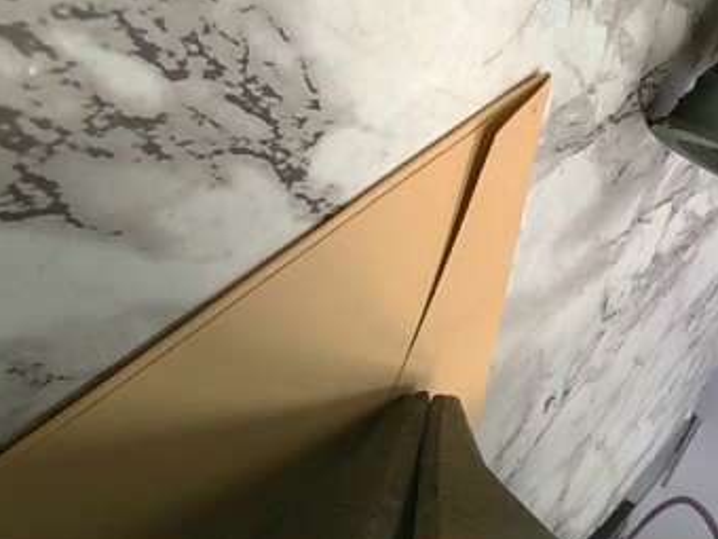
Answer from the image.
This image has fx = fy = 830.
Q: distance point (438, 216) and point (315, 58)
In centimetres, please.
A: Somewhere around 4.4 cm.
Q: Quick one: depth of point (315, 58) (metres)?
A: 0.086 m or so.
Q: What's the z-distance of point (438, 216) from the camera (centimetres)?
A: Close to 12.5 cm.
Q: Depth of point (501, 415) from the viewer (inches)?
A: Somewhere near 8.4 in.
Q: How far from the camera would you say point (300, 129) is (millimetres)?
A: The camera is 89 mm from point (300, 129).
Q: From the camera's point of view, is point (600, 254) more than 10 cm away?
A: Yes.
